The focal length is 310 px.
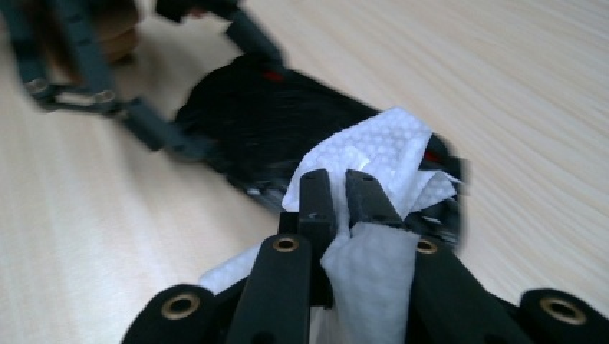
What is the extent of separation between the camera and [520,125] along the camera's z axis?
199 mm

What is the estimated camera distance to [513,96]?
215mm

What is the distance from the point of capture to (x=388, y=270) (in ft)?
0.199

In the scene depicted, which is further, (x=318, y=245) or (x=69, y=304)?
(x=69, y=304)

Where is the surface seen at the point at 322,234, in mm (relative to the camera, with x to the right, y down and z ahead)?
(4, 15, 74)

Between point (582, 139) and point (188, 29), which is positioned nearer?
point (582, 139)

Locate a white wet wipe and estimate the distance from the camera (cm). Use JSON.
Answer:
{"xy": [398, 145], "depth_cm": 10.1}

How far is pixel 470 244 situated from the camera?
15.2 cm

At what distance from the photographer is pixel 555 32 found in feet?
0.866

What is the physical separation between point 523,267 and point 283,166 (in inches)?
4.82

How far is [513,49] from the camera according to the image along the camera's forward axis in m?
0.248

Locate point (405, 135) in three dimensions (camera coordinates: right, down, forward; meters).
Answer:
(0.033, -0.012, 0.102)

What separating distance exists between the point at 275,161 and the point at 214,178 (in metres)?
0.045

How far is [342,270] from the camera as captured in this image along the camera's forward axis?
0.064 metres

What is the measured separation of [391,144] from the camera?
0.334 ft

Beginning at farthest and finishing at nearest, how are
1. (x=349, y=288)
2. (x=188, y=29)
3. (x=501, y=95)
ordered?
(x=188, y=29) > (x=501, y=95) > (x=349, y=288)

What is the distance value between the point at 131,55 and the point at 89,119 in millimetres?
65

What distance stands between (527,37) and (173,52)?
28.5 centimetres
